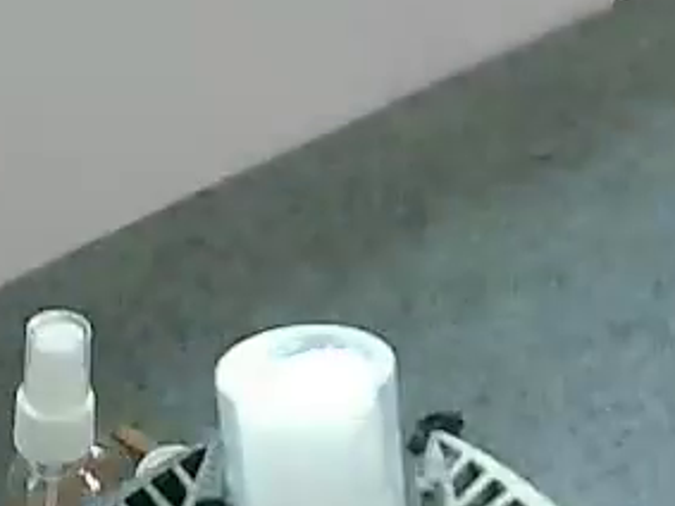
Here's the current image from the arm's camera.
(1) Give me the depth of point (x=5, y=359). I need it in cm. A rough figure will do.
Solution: 49
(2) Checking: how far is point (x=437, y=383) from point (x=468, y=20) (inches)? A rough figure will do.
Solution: 10
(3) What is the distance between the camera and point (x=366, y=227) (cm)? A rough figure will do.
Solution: 55
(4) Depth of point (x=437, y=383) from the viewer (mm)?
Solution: 466
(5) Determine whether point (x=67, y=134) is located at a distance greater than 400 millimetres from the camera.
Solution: Yep
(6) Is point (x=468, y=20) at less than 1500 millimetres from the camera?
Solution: Yep
